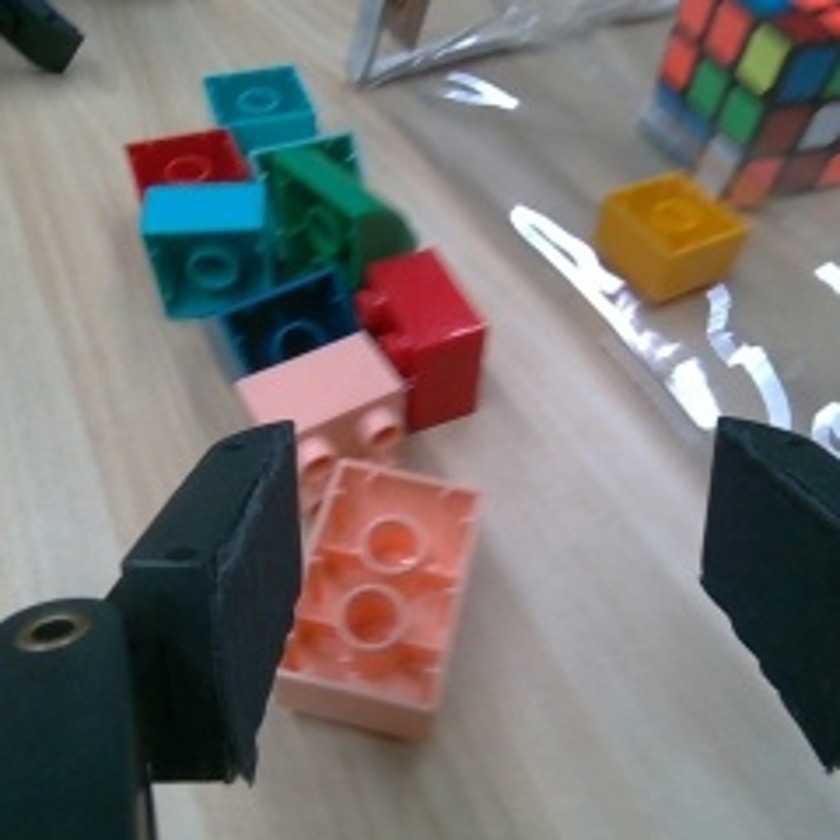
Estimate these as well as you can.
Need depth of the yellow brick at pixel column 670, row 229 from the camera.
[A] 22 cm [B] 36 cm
[A] 22 cm
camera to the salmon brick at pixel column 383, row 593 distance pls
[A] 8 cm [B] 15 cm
[B] 15 cm
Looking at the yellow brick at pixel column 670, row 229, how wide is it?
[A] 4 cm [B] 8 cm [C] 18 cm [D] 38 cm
[A] 4 cm
